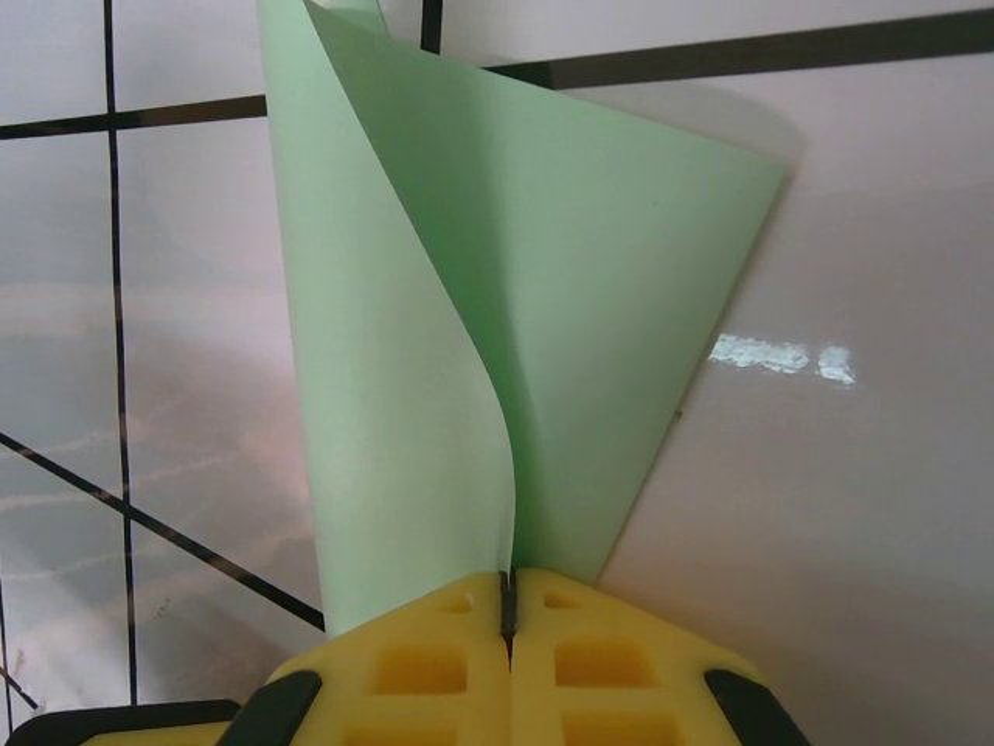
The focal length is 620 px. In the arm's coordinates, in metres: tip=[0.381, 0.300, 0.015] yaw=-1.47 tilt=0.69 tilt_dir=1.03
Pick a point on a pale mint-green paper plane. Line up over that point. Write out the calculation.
Pale mint-green paper plane: at (516, 255)
Spot straight below the gripper: (521, 598)
Offset right in the picture ≈ 0.004 m
Offset up in the picture ≈ 0.052 m
Picture right, in the arm's axes = (cos(yaw), sin(yaw)) = (cos(-1.47), sin(-1.47)) = (0.101, -0.995)
Picture up, in the arm's axes = (-sin(yaw), cos(yaw)) = (0.995, 0.101)
Move = offset right · picture right + offset up · picture up = 0.004 · (0.101, -0.995) + 0.052 · (0.995, 0.101) = (0.052, 0.001) m
Goal = tip + move = (0.381, 0.300) + (0.052, 0.001) = (0.433, 0.301) m
Distance to move = √(0.052² + 0.001²) = 0.052 m
Lined up before the move (within 0.02 m)? 0.052 ≥ 0.02, so no
